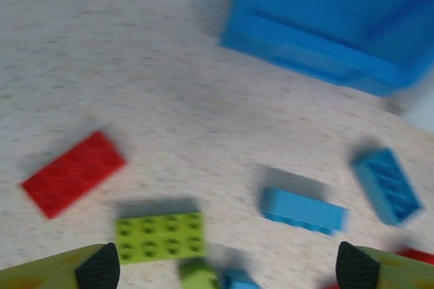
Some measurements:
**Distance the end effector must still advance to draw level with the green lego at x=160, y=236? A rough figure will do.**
It's 9 centimetres.

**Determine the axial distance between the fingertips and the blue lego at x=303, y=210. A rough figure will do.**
Around 11 centimetres to go.

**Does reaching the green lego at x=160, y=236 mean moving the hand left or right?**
Pretty sure it's left.

